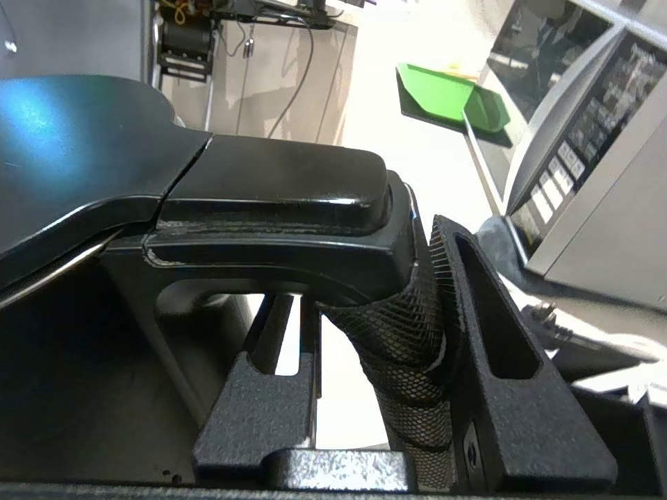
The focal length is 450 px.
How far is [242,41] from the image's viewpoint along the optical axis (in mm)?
1299

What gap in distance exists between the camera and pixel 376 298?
8.1 cm

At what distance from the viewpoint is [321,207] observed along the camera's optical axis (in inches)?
2.95

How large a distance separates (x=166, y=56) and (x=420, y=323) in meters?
1.276

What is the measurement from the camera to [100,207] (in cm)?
7.7

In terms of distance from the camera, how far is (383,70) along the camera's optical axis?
0.991 metres

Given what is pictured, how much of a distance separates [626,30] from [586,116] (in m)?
0.079

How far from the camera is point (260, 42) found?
4.361ft

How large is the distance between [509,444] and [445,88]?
96.7 centimetres

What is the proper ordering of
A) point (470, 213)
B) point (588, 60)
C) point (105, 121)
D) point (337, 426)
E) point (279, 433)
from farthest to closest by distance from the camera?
point (470, 213) > point (588, 60) > point (337, 426) > point (105, 121) > point (279, 433)

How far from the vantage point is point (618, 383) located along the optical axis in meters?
0.322

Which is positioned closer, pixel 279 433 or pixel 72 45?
pixel 279 433

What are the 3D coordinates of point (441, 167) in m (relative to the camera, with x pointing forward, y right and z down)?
(0.709, 0.170, -0.128)

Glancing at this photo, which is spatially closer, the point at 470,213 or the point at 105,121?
the point at 105,121

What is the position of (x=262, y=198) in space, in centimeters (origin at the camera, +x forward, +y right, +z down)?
(7.6, -1.2, -0.8)

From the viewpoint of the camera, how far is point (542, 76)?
1.843 ft

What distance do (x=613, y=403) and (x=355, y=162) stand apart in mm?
318

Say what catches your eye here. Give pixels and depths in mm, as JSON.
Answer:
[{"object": "green tray", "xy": [446, 94], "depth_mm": 919}, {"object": "microwave", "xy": [647, 181], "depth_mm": 406}]
